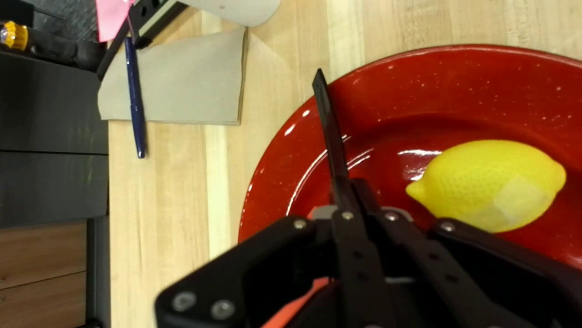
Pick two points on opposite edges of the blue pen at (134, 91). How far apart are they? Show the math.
True size ≈ 14.2 cm
Endpoints: (128, 36), (142, 158)
Size in pixels = √((142 − 128)² + (158 − 36)²) = 123 px
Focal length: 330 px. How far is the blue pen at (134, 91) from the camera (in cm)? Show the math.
Depth = focal length × true size / size in pixels = 330 × 14.2 / 123 = 38.1 cm
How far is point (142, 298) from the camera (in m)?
0.353
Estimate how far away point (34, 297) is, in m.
1.945
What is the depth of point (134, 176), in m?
0.374
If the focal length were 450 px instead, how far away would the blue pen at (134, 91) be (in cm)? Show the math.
Depth = focal length × true size / size in pixels = 450 × 14.2 / 123 = 52.0 cm
